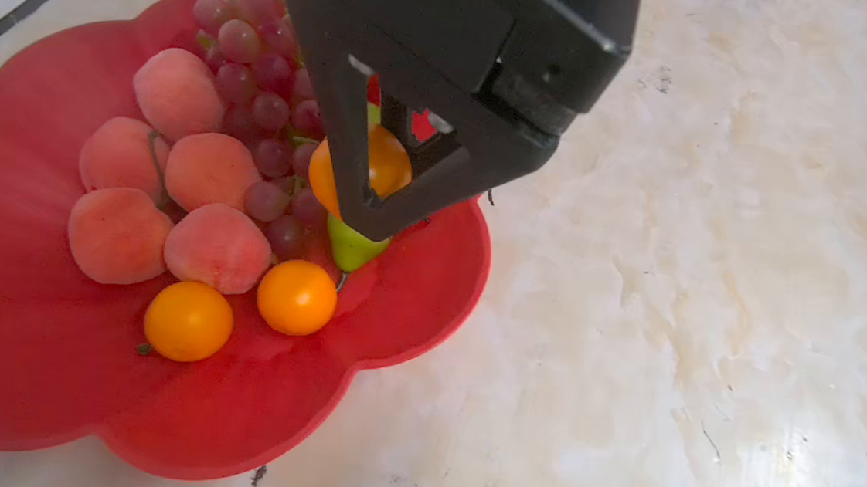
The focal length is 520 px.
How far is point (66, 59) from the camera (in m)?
0.261
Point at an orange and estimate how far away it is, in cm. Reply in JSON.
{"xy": [189, 315], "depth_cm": 21.6}
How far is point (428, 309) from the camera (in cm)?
21.8
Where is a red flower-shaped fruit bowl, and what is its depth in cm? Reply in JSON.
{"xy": [30, 373], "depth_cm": 19.8}
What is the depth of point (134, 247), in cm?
22.8
